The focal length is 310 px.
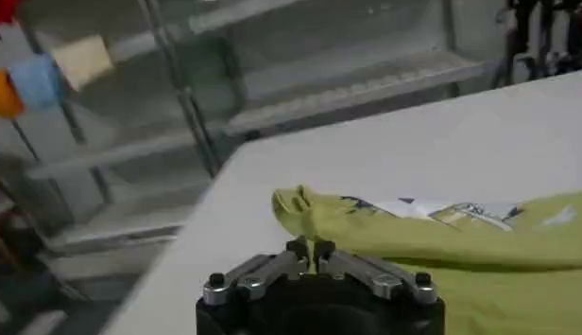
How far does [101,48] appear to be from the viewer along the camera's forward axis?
1.124 meters

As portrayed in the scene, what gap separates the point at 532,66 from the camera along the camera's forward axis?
41.75 inches

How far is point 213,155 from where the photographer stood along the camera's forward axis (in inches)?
43.70

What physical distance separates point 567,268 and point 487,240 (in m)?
0.051

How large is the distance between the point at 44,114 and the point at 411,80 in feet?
6.098

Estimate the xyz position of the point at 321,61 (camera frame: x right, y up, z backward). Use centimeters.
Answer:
(13.4, 46.3, -136.4)

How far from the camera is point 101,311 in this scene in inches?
62.37

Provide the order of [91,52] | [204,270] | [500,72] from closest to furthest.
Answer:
[204,270], [500,72], [91,52]

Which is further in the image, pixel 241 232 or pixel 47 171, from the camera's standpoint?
pixel 47 171

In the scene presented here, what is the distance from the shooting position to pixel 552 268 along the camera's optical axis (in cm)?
23.1

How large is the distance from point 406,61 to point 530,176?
1.028 metres

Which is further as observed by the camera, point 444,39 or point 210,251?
point 444,39

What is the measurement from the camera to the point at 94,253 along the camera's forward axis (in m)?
1.525

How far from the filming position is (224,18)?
3.329 ft

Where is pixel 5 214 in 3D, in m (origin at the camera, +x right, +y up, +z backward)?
(-1.929, -0.316, -2.088)

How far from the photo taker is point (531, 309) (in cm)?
20.4

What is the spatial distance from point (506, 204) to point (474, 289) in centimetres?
12.1
